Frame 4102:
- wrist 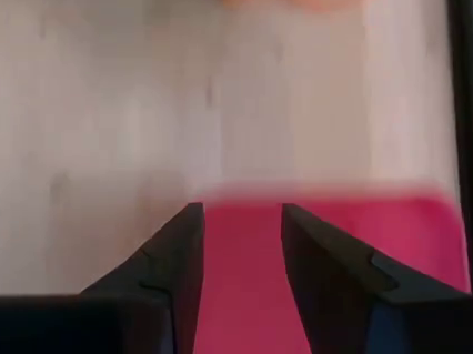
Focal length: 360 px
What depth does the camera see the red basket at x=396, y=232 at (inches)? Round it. 8
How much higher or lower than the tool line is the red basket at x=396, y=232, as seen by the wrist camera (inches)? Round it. down 2
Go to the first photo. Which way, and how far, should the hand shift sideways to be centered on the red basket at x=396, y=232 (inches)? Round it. right 4
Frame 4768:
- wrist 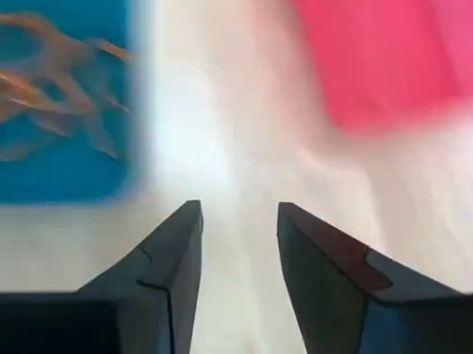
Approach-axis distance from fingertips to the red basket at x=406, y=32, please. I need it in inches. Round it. 7
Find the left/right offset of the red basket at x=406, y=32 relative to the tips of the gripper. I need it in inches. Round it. right 5
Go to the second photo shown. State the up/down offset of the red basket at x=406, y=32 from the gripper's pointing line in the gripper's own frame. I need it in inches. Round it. up 2
